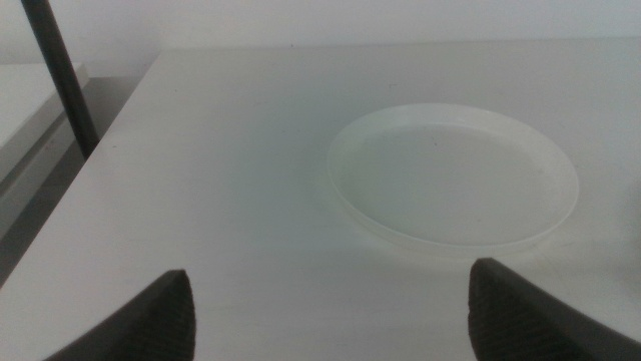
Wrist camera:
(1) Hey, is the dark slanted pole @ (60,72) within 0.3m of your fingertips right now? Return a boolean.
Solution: false
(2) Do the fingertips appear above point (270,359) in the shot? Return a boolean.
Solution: true
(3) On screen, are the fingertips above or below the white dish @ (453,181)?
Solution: below
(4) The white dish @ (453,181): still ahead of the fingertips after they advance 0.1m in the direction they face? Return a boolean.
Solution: true
